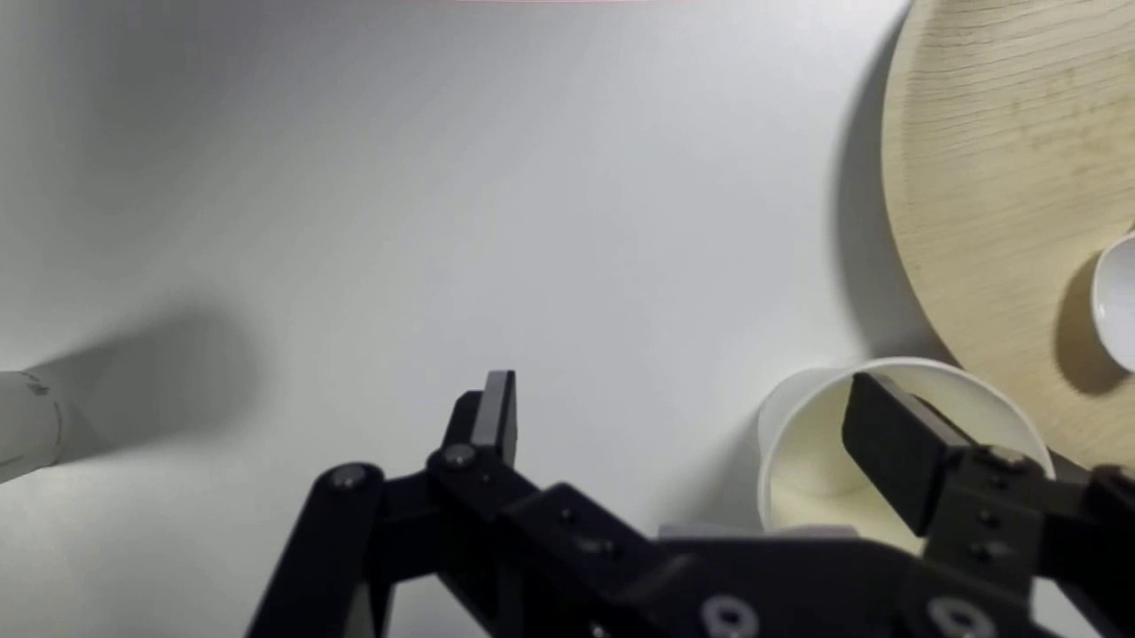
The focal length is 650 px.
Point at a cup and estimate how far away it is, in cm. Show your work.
Location: (33, 408)
Endpoints: (34, 374), (34, 469)
Apparent size = 469 - 374 = 95 px
True size ≈ 4.9 cm
Depth = focal length * true size / apparent size = 650 * 4.9 / 95 = 33.5 cm
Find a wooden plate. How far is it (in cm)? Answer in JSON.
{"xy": [1011, 85], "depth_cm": 26.1}
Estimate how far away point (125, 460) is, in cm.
33.4
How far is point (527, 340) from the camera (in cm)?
30.0
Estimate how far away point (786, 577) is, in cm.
9.1
